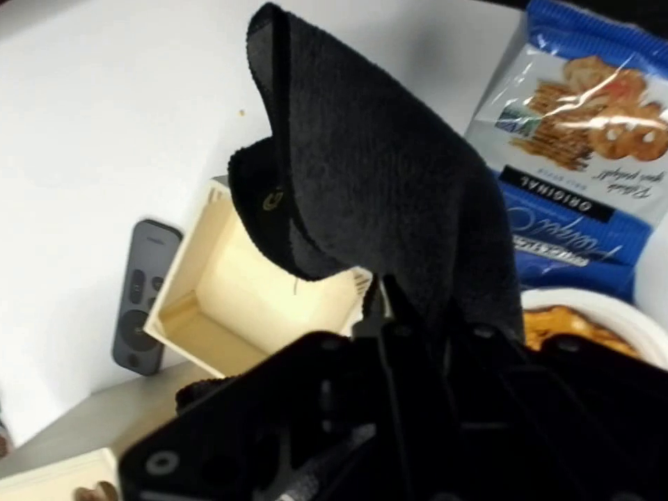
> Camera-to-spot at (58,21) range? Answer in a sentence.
Seen from the camera, the spot at (58,21) lies at a depth of 40.4 centimetres.
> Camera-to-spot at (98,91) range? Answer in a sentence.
Seen from the camera, the spot at (98,91) lies at a depth of 41.1 centimetres.
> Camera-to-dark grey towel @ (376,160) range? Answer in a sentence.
Seen from the camera, the dark grey towel @ (376,160) lies at a depth of 15.9 centimetres.
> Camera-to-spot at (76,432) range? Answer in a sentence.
Seen from the camera, the spot at (76,432) lies at a depth of 37.1 centimetres.
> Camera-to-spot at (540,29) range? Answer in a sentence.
Seen from the camera, the spot at (540,29) lies at a depth of 32.7 centimetres.
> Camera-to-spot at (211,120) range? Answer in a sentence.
Seen from the camera, the spot at (211,120) lies at a depth of 39.7 centimetres.
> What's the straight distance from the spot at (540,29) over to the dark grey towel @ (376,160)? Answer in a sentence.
The Euclidean distance from the spot at (540,29) to the dark grey towel @ (376,160) measures 23.3 centimetres.
